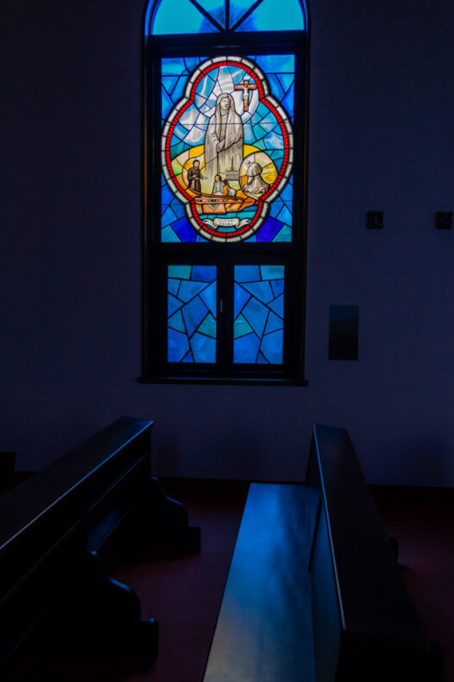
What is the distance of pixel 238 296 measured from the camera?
3.93m

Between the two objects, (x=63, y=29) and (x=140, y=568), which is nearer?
(x=140, y=568)

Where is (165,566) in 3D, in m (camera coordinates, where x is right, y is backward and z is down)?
(-0.29, -2.69, 1.08)

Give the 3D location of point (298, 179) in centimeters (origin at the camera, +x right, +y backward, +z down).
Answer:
(49, -385, -110)

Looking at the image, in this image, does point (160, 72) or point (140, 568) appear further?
point (160, 72)

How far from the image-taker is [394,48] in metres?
3.67

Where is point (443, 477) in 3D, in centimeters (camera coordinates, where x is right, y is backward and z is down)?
(143, -375, 91)

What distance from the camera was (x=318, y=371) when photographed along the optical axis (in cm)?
382

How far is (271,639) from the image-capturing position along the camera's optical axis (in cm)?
154

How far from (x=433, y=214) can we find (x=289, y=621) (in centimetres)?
290

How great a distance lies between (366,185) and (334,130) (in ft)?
1.36

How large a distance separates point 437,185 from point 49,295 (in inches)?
107

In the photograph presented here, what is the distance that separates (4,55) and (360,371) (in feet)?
10.7

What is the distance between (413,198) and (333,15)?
4.27 feet

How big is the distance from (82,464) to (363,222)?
2469 mm

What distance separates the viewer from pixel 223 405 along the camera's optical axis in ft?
12.7

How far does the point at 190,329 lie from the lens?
157 inches

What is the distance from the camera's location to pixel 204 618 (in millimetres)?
2258

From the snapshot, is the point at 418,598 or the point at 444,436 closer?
the point at 418,598

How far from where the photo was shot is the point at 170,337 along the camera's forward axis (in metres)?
4.01

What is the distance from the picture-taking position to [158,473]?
154 inches
